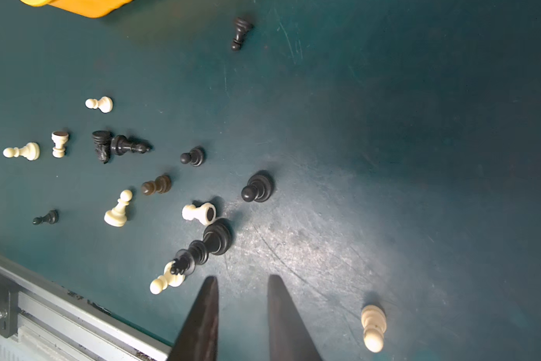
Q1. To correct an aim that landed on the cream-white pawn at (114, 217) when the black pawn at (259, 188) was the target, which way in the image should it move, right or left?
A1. right

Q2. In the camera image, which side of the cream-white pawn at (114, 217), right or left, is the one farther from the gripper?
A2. left

